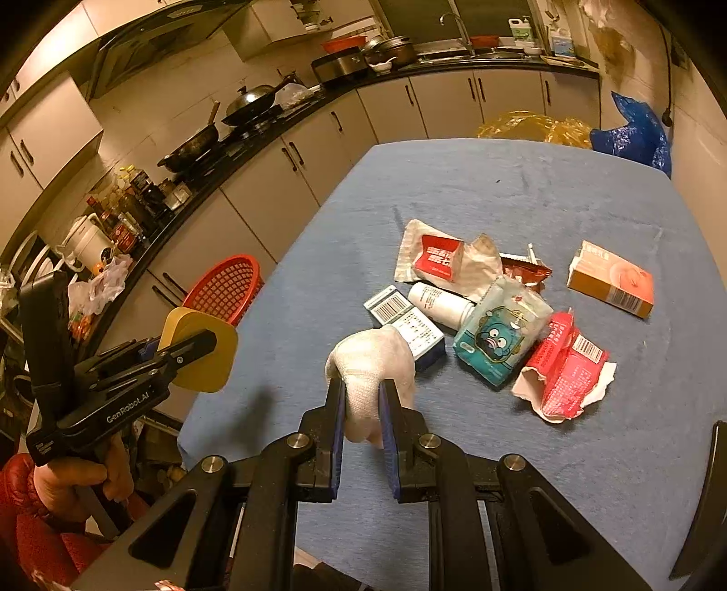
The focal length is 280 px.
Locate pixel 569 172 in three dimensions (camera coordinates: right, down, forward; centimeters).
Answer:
(35.5, -23.7, 32.1)

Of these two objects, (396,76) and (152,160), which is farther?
(396,76)

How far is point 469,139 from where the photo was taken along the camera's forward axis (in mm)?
468

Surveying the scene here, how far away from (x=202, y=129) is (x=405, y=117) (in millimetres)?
1168

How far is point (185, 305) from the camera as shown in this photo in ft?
1.553

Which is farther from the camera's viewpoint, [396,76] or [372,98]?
[372,98]

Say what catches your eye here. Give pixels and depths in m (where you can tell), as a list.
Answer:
- white box (406, 325)
- white glove (370, 364): 0.132 m

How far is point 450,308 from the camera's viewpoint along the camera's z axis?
9.42 inches

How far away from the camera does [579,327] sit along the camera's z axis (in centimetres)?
20.4

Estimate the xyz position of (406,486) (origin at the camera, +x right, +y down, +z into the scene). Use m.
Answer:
(0.013, 0.047, 0.065)

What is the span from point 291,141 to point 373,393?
50.85 inches

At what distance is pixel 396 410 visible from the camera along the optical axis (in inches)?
3.82

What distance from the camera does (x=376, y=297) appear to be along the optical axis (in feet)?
0.862

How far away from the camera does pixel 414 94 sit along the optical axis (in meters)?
1.216

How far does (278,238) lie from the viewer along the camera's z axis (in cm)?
115.5

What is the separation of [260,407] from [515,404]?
0.252m

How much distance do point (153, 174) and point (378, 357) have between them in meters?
1.504

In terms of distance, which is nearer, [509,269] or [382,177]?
[509,269]
